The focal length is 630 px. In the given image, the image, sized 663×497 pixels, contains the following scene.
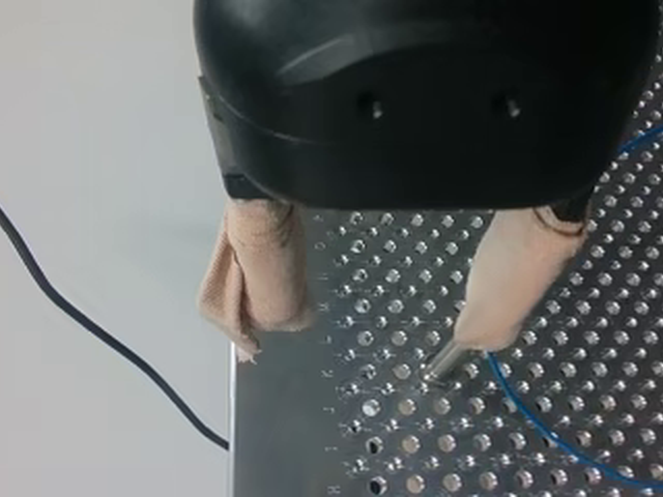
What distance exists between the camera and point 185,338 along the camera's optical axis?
34.6 cm

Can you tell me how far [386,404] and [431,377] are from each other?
0.031 m

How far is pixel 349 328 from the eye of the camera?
361 mm

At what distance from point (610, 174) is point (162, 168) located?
30.6cm

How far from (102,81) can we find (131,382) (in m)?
0.205

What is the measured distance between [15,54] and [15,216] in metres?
0.124

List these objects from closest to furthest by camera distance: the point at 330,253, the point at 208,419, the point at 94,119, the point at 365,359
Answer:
1. the point at 208,419
2. the point at 365,359
3. the point at 330,253
4. the point at 94,119

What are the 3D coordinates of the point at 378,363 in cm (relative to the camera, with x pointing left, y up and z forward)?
(-2.6, -6.5, 35.2)

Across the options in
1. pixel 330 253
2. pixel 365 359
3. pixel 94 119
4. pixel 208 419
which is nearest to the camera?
pixel 208 419

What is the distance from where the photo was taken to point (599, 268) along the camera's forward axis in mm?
404

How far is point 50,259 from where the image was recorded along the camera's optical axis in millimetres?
357

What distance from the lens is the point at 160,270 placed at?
1.190 ft

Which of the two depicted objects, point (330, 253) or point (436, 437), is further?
point (330, 253)

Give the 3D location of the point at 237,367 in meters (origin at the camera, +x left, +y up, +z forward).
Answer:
(0.051, -0.065, 0.341)

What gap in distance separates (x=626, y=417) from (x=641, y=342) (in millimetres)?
50

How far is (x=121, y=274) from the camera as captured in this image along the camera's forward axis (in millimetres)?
359

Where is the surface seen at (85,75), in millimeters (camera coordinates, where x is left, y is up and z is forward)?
(160, 113, 424)

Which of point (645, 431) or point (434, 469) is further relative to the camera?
point (645, 431)

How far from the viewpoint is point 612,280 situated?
15.80 inches

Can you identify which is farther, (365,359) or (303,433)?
(365,359)

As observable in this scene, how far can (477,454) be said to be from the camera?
1.101 feet

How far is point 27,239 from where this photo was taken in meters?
0.361

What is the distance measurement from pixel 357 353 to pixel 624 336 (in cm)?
17.1
